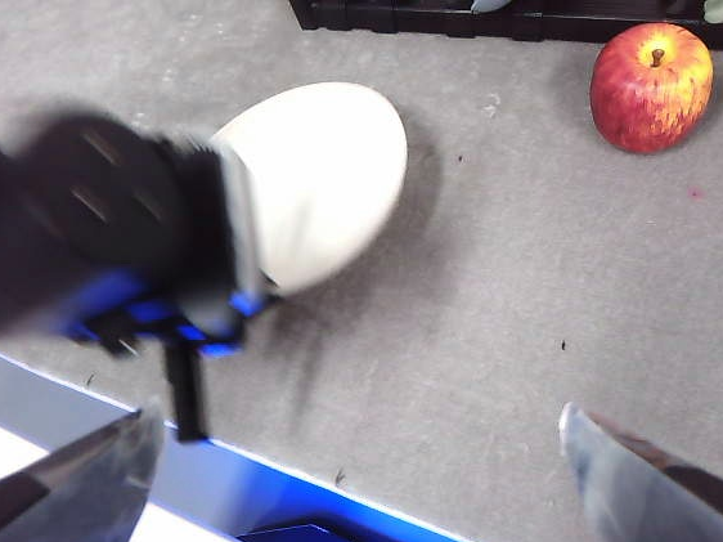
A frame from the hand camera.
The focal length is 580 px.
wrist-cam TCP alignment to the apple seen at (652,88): right by 0.168 metres, then up by 0.068 metres
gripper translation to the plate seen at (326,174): left by 0.032 metres, then up by 0.004 metres, then forward by 0.354 metres
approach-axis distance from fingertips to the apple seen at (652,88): 0.251 metres
